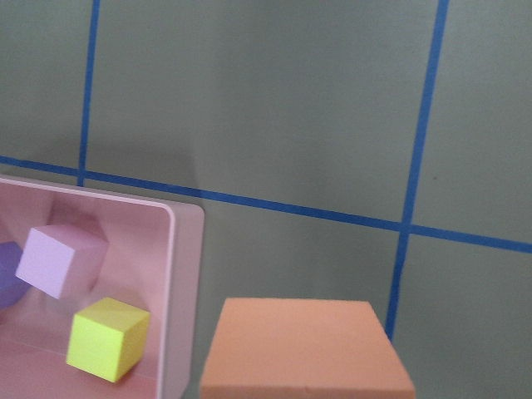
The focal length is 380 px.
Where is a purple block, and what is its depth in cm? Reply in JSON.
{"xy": [63, 255], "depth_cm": 40.8}
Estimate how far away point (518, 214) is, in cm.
36.7
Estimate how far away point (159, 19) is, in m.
0.442
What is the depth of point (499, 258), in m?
0.374
